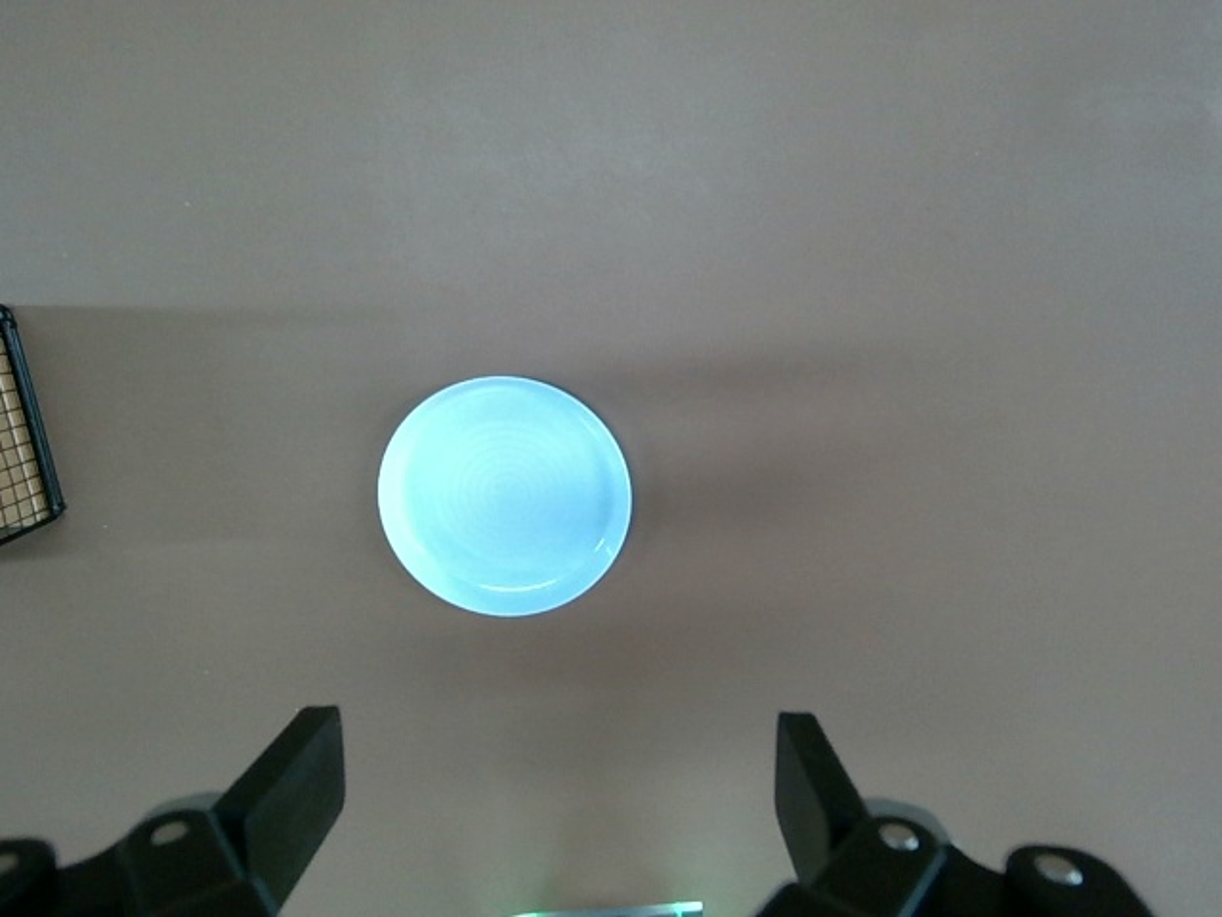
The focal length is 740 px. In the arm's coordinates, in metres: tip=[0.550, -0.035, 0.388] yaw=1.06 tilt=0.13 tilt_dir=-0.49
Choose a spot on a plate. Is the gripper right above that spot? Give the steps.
Plate: at (503, 478)
Spot straight below the gripper: (593, 416)
Offset right in the image ≈ -0.069 m
Offset up in the image ≈ -0.047 m
Image right, in the arm's axes = (cos(yaw), sin(yaw)) = (cos(1.06), sin(1.06)) = (0.489, 0.872)
Image up, in the arm's axes = (-sin(yaw), cos(yaw)) = (-0.872, 0.489)
Move = offset right × image right + offset up × image up = -0.069 × (0.489, 0.872) + (-0.047) × (-0.872, 0.489) = (0.007, -0.083) m
Target = tip + move = (0.550, -0.035) + (0.007, -0.083) = (0.557, -0.118) m
Distance to move = √(0.007² + (-0.083)²) = 0.083 m
Lined up (within 0.02 m)? 0.083 ≥ 0.02, so no
